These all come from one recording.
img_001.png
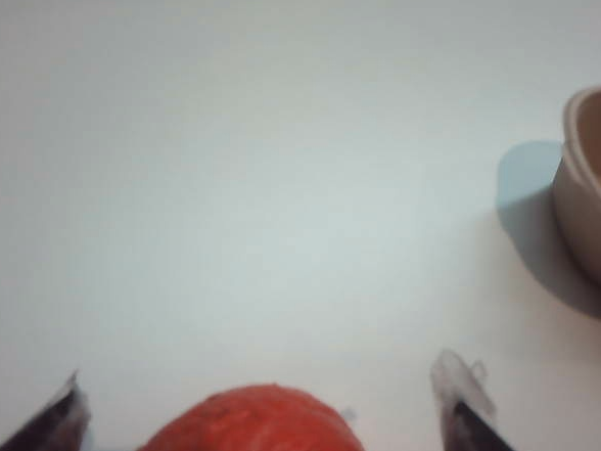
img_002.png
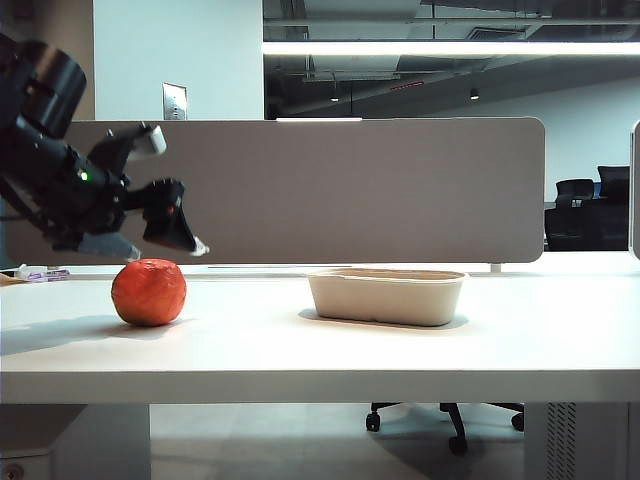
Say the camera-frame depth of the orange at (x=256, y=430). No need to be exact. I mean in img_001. 11 centimeters.
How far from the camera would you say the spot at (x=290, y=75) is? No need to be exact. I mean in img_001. 30 centimeters.
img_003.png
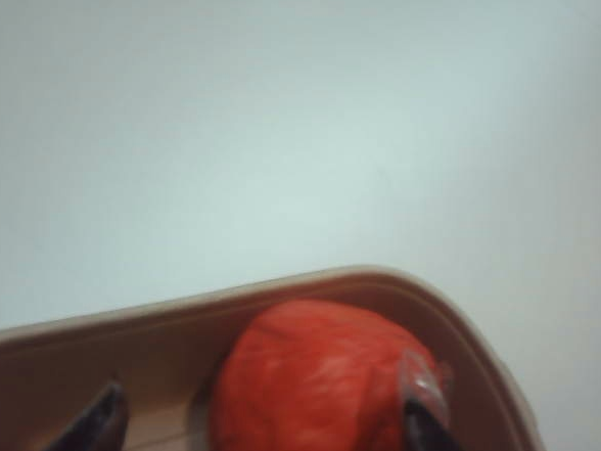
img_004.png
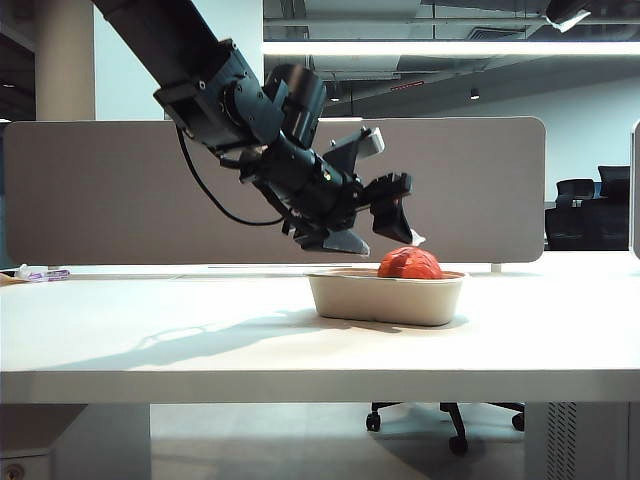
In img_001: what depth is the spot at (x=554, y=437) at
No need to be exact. 18 centimeters.
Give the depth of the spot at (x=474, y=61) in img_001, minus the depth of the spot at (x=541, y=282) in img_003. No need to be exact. 8 centimeters.
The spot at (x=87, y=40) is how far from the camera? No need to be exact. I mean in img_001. 30 centimeters.
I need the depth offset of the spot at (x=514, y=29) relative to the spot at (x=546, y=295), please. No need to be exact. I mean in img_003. 16 centimeters.
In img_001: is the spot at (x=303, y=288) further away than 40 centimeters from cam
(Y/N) N.
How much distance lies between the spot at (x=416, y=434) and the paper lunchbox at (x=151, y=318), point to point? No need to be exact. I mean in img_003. 9 centimeters.
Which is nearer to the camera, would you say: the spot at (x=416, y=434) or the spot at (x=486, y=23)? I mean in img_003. The spot at (x=416, y=434).
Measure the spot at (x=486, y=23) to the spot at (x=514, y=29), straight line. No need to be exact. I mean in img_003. 3 centimeters.
